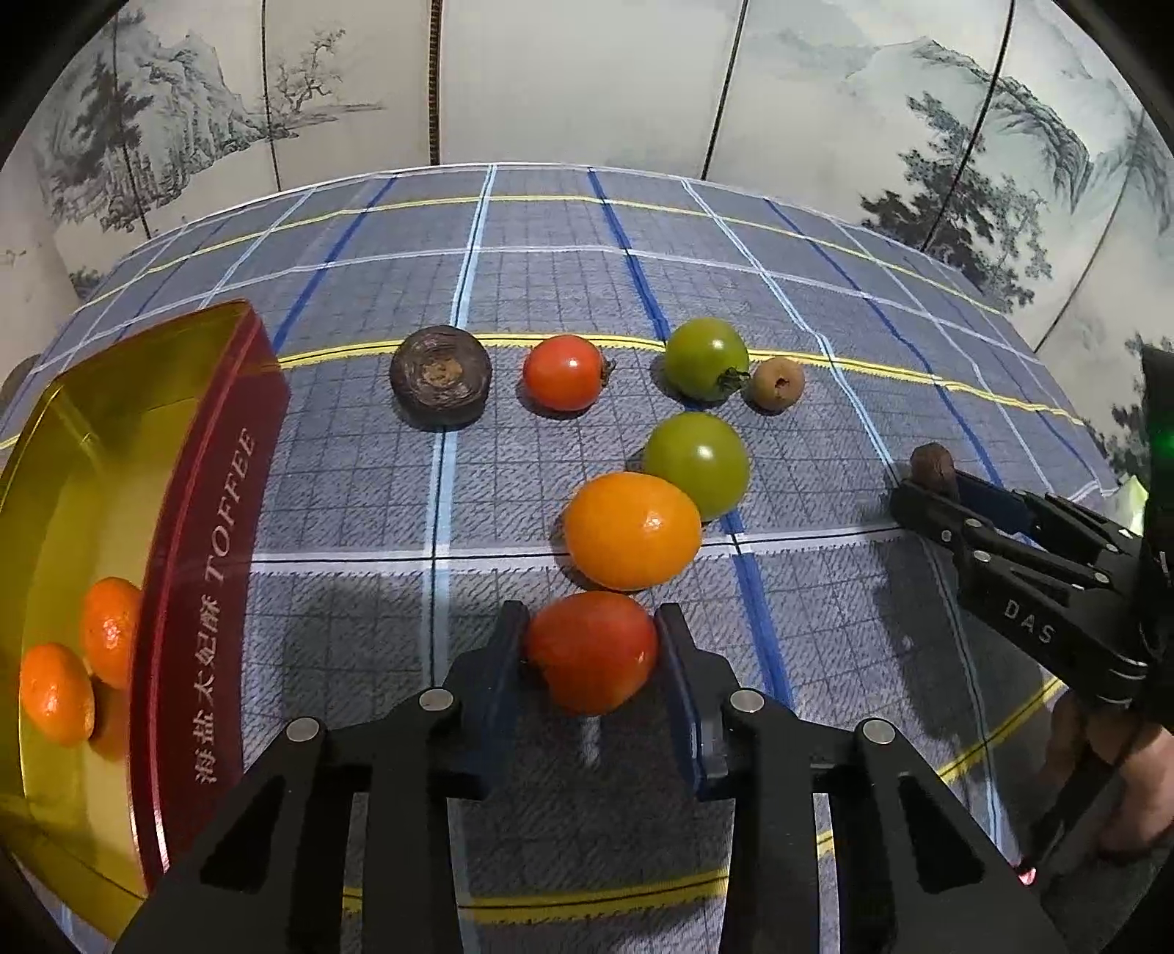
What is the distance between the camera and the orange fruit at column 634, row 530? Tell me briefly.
I'd say 0.119 m.
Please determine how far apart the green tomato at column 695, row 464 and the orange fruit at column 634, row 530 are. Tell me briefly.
roughly 0.032 m
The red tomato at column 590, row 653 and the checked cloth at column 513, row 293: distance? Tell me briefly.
roughly 0.199 m
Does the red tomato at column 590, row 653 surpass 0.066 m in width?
No
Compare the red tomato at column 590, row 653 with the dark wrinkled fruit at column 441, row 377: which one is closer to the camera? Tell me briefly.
That would be the red tomato.
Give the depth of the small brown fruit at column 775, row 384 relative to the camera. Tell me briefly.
That's 0.184 m.
